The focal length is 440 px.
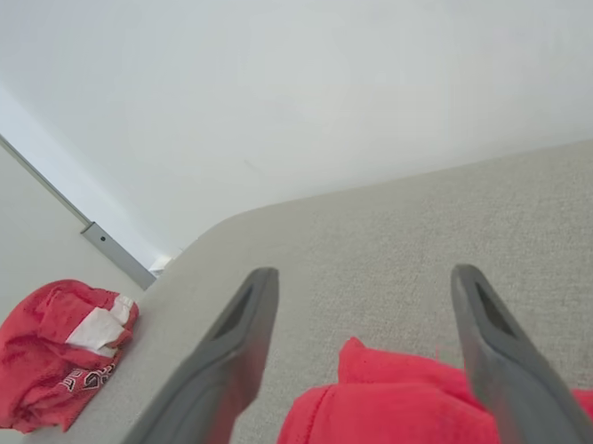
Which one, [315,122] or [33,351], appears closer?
[33,351]

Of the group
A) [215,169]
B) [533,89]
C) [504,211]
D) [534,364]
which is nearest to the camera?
[534,364]

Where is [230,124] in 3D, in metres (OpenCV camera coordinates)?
(-0.107, -0.163, 0.796)

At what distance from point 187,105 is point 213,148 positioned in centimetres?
8.5

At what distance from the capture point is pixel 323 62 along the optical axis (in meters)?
0.61

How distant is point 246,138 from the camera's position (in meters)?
0.79

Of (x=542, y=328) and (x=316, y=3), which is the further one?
(x=316, y=3)

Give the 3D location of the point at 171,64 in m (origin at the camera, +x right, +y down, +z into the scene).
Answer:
(-0.195, -0.250, 0.777)

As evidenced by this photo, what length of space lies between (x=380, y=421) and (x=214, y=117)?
27.73 inches

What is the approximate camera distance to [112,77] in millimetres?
888

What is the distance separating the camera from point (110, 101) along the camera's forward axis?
944 mm

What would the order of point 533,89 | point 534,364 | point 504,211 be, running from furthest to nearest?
point 533,89 > point 504,211 > point 534,364

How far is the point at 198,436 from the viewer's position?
0.07m

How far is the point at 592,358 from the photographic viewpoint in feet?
0.59

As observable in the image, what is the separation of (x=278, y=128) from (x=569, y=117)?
432 millimetres

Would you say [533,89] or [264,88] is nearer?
[533,89]

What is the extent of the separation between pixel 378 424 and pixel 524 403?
0.409 ft

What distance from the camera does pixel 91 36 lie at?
2.770 ft

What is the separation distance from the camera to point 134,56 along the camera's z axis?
81.6cm

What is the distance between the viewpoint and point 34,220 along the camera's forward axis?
3.828ft

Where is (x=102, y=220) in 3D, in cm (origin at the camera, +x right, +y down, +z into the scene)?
(-50.0, 0.1, 126.4)

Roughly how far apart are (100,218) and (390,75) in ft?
3.15

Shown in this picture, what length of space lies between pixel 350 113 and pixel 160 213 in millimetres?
676
